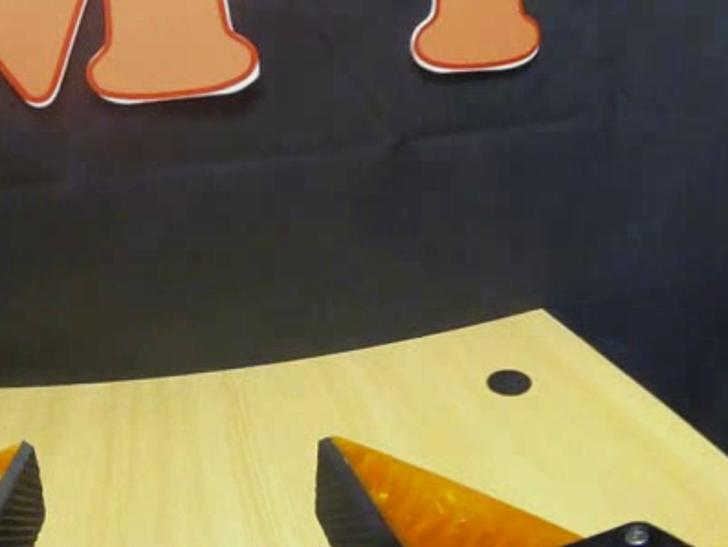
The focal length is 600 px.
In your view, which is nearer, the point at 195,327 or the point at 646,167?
the point at 195,327

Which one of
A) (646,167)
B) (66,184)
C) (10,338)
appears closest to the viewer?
(66,184)

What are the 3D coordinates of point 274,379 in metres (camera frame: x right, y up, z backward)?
(-0.098, -0.139, -0.673)

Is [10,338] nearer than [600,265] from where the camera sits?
Yes

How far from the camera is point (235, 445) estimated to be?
0.568 meters

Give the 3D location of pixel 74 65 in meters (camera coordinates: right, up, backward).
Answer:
(-0.232, 0.195, -0.415)

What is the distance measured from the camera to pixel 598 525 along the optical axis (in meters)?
0.459

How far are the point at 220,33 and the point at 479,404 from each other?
19.51 inches

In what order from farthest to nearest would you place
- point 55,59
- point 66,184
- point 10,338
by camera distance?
1. point 10,338
2. point 66,184
3. point 55,59

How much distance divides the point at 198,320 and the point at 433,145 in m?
0.324

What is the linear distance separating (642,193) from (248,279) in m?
0.551

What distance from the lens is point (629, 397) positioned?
624 mm

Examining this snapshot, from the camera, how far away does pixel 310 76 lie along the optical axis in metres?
0.503

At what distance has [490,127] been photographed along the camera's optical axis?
23.91 inches

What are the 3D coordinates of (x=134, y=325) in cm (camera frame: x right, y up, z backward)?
(-24.1, -6.8, -60.0)

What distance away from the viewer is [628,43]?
2.030 feet

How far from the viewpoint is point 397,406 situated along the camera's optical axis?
63.2cm

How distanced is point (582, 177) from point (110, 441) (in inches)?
25.03

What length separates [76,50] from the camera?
1.333ft

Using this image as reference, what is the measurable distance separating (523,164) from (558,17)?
0.187 meters

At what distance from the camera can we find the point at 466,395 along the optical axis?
2.132 feet

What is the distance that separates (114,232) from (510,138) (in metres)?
0.432

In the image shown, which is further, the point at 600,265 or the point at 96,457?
the point at 600,265
